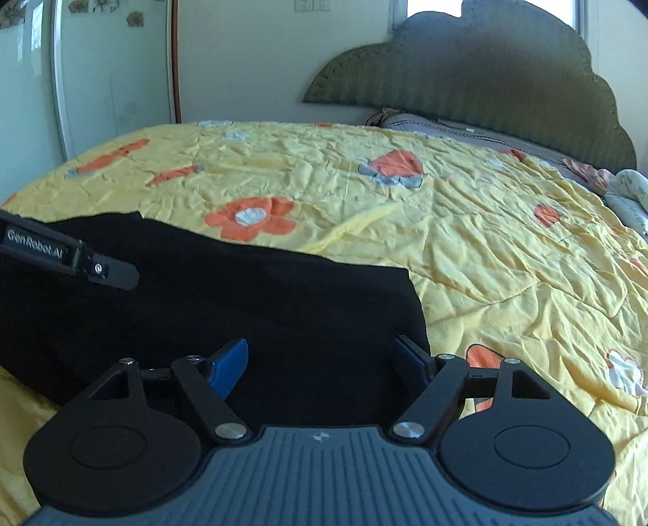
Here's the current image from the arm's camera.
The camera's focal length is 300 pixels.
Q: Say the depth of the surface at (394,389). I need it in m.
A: The surface at (394,389) sits about 0.133 m away.
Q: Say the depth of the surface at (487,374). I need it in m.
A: The surface at (487,374) sits about 0.085 m away.
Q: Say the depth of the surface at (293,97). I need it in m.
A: The surface at (293,97) sits about 1.335 m away.
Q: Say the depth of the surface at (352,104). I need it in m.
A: The surface at (352,104) sits about 1.293 m away.
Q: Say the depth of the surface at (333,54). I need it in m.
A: The surface at (333,54) sits about 1.179 m away.
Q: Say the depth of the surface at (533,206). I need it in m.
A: The surface at (533,206) sits about 0.391 m away.
